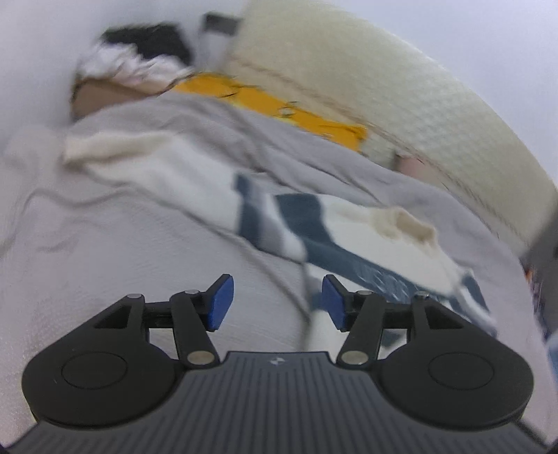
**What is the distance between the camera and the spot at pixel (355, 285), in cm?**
39.0 cm

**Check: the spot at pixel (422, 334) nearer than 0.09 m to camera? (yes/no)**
yes

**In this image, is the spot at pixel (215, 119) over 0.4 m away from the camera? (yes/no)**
yes

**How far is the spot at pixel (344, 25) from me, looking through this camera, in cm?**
74.0 cm

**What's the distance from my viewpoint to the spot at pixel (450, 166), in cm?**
89.2 cm

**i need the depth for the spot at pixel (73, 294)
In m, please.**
0.214 m

